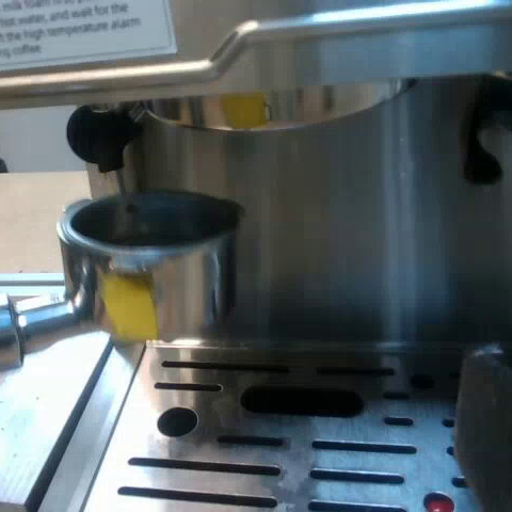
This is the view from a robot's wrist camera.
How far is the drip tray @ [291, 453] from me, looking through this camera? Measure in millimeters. 277 millimeters
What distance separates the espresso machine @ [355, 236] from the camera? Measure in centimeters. 30 centimeters
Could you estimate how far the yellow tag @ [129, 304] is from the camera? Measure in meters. 0.21 meters
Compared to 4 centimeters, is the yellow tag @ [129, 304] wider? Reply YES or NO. NO
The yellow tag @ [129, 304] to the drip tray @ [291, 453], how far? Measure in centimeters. 12 centimeters
